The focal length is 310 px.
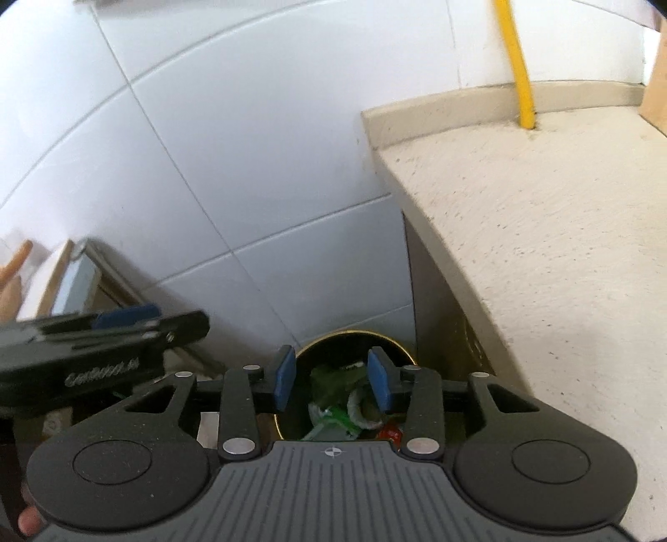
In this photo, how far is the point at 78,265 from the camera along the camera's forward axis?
0.902 ft

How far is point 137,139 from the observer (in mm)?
249

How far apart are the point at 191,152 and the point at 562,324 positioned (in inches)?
13.77

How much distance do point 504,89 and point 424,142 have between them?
0.428 ft

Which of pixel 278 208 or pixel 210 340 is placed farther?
pixel 210 340

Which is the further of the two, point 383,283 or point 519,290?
point 383,283

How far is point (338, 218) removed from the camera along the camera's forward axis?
1.263 ft

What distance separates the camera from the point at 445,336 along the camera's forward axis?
0.402m

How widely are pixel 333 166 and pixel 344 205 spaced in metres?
0.056

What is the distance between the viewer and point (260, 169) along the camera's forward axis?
1.037 ft

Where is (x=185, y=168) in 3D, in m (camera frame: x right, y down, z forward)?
(-0.158, -0.124, 0.291)

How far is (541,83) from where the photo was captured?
0.269 metres

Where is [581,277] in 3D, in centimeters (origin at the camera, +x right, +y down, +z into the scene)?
(16.2, -0.4, 15.6)

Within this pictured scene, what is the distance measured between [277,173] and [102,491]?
13.00 inches

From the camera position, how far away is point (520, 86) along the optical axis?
0.807ft

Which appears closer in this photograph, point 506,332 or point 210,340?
point 506,332

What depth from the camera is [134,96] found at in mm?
217
